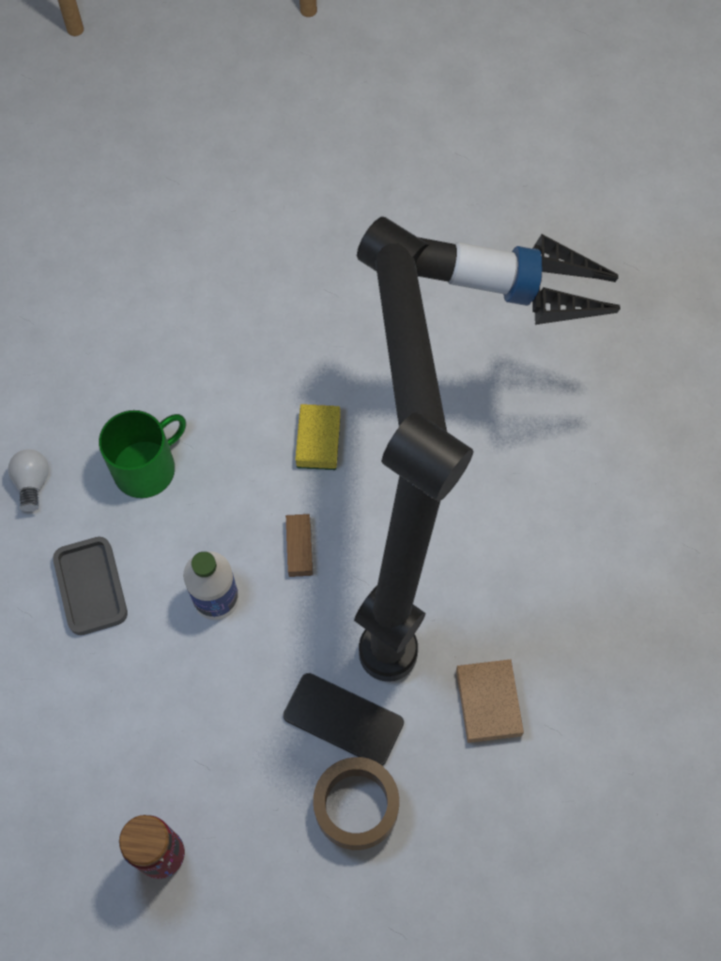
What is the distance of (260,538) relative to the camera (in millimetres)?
1720

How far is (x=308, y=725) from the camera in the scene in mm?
1611

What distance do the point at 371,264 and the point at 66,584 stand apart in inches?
23.81

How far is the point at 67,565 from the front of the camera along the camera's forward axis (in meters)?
1.703

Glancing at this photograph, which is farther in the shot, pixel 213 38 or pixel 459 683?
pixel 213 38

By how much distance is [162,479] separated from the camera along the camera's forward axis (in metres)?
1.719

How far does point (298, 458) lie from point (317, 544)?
0.121m

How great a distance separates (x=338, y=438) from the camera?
176.3 cm

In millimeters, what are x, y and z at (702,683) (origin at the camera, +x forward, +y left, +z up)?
(1637, -440, -261)

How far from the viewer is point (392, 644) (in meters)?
1.483

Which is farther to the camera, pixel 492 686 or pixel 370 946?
pixel 492 686

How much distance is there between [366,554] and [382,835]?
1.238 ft

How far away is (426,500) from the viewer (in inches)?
47.39

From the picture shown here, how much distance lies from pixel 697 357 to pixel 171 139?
868 mm

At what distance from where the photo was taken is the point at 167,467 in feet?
5.623

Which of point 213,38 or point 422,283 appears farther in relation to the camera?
point 213,38

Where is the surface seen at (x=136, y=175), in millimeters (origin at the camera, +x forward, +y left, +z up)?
(1954, 344, 469)
